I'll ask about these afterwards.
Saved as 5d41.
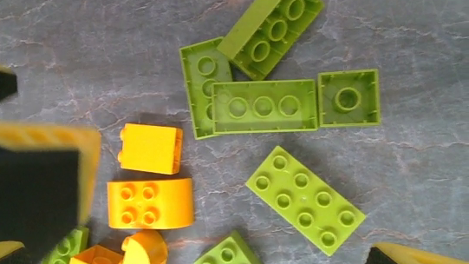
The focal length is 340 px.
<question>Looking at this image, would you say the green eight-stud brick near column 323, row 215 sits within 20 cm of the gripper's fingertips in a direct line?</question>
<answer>Yes.</answer>
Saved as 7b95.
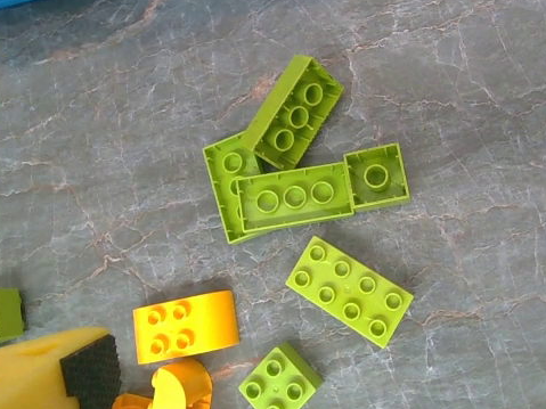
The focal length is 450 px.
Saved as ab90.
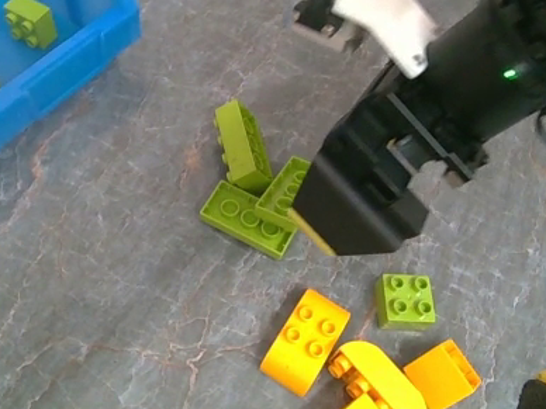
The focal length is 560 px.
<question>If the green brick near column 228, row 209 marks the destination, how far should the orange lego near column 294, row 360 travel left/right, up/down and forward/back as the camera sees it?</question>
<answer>Left 4.1 cm, up 8.8 cm, forward 5.8 cm.</answer>
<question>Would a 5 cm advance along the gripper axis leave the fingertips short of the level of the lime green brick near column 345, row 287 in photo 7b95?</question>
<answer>Yes.</answer>
